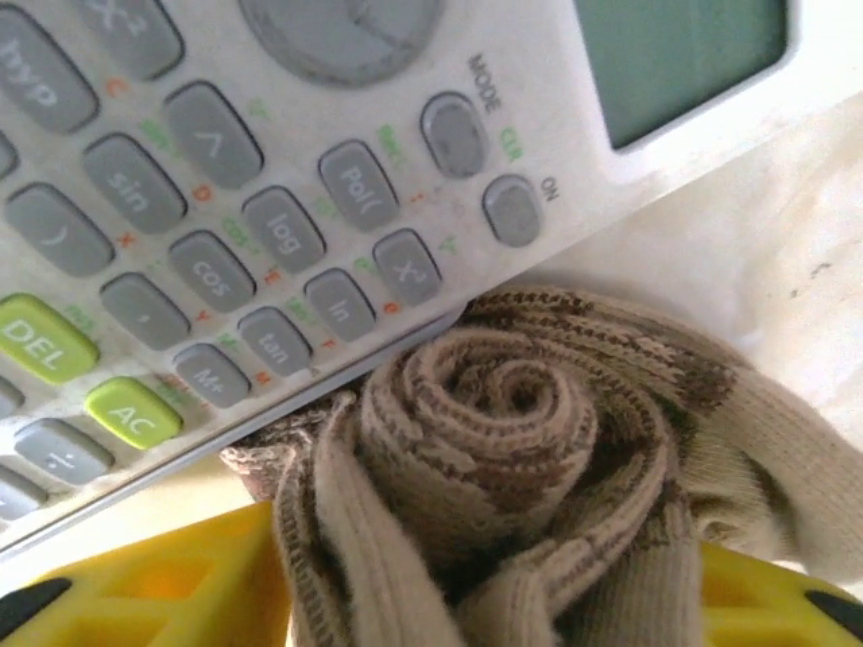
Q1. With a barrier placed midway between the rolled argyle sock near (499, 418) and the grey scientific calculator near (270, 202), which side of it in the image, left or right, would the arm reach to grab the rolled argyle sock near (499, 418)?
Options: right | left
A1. right

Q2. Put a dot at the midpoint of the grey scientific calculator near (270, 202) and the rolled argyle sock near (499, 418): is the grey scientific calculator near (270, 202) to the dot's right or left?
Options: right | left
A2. left

